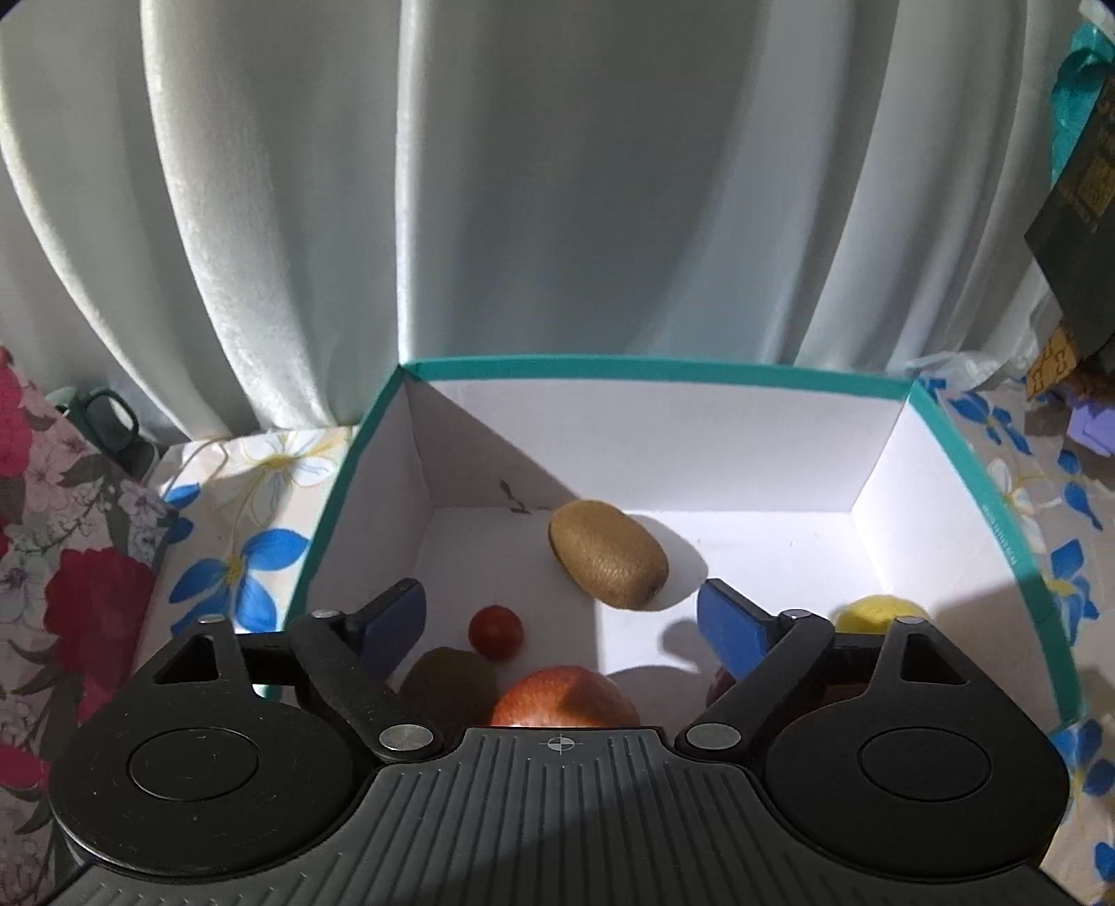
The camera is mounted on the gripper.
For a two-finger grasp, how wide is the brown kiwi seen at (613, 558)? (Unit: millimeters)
43 mm or so.
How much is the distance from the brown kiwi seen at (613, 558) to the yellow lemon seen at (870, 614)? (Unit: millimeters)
I'd say 130 mm.
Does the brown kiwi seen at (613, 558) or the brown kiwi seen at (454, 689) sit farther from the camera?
The brown kiwi seen at (613, 558).
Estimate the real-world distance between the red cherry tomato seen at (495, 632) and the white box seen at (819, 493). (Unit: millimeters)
Best guess: 215 mm.
